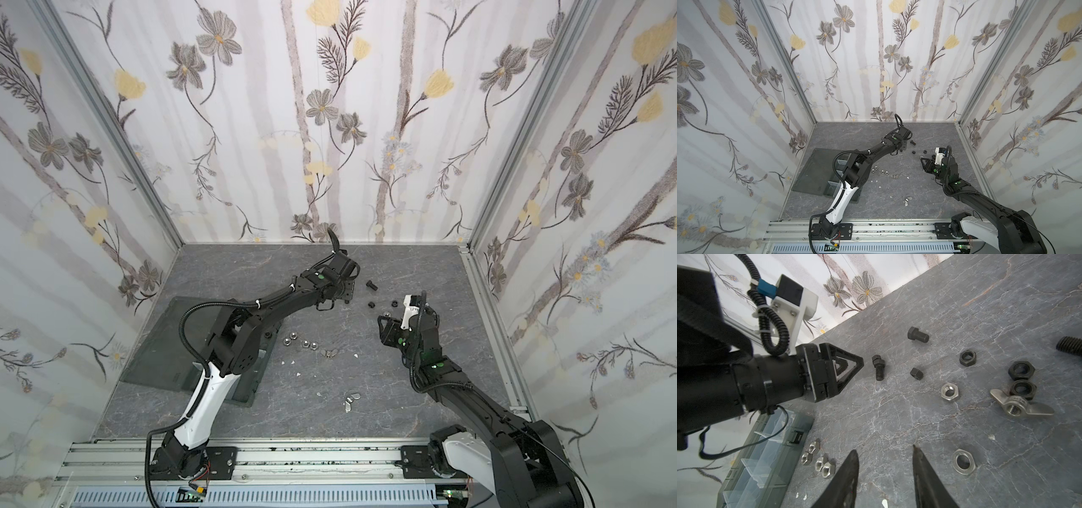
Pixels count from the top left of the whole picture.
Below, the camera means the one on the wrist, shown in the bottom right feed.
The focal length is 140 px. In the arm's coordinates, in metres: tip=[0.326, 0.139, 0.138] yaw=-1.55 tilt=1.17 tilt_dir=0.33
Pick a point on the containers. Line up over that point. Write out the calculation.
Containers: pixel (764, 463)
Spot straight below the gripper: (941, 468)
Gap right in the picture: about -0.396 m
Gap up in the picture: about 0.023 m
Picture right, in the arm's axes = (cos(yaw), sin(yaw)) = (cos(-1.55), sin(-1.55)) = (0.021, -1.000)
Picture up, in the arm's axes = (-sin(yaw), cos(yaw)) = (1.000, 0.021)
Move = gap right * picture right + gap up * picture up = -0.396 * (0.021, -1.000) + 0.023 * (1.000, 0.021) = (0.015, 0.396) m
Goal = tip + move = (0.326, 0.139) + (0.015, 0.396) = (0.341, 0.535) m
Length of the move = sqrt(0.015^2 + 0.396^2) = 0.396 m
Lined up before the move (within 0.02 m)? 0.396 >= 0.02, so no
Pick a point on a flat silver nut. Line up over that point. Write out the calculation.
Flat silver nut: pixel (963, 461)
Spot straight below the gripper: (941, 468)
Gap right in the picture: about 0.028 m
Gap up in the picture: about 0.005 m
Picture right, in the arm's axes = (cos(yaw), sin(yaw)) = (cos(-1.55), sin(-1.55)) = (0.021, -1.000)
Picture up, in the arm's axes = (-sin(yaw), cos(yaw)) = (1.000, 0.021)
Move = gap right * picture right + gap up * picture up = 0.028 * (0.021, -1.000) + 0.005 * (1.000, 0.021) = (0.006, -0.028) m
Goal = tip + move = (0.326, 0.139) + (0.006, -0.028) = (0.332, 0.111) m
Length of the move = sqrt(0.006^2 + (-0.028)^2) = 0.029 m
Lined up before the move (within 0.02 m)? 0.029 >= 0.02, so no
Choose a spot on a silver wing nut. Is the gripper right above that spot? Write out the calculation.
Silver wing nut: pixel (1019, 405)
Spot straight below the gripper: (941, 468)
Gap right in the picture: about 0.098 m
Gap up in the picture: about 0.048 m
Picture right, in the arm's axes = (cos(yaw), sin(yaw)) = (cos(-1.55), sin(-1.55)) = (0.021, -1.000)
Picture up, in the arm's axes = (-sin(yaw), cos(yaw)) = (1.000, 0.021)
Move = gap right * picture right + gap up * picture up = 0.098 * (0.021, -1.000) + 0.048 * (1.000, 0.021) = (0.050, -0.097) m
Goal = tip + move = (0.326, 0.139) + (0.050, -0.097) = (0.376, 0.042) m
Length of the move = sqrt(0.050^2 + (-0.097)^2) = 0.109 m
Lined up (within 0.02 m)? 0.109 >= 0.02, so no
